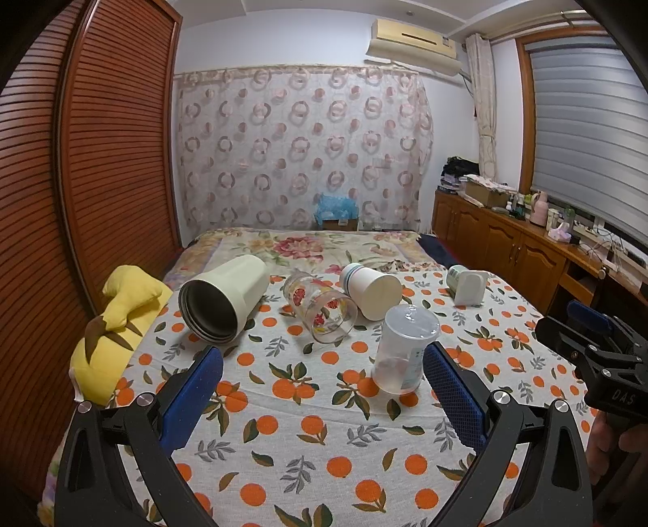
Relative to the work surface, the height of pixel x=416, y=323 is eight centimetres.
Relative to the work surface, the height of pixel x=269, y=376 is zero centimetres.
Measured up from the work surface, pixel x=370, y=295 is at four centimetres.
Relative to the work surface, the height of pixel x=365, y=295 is four centimetres.
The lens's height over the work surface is twenty-two centimetres.
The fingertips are thirteen centimetres off the work surface.
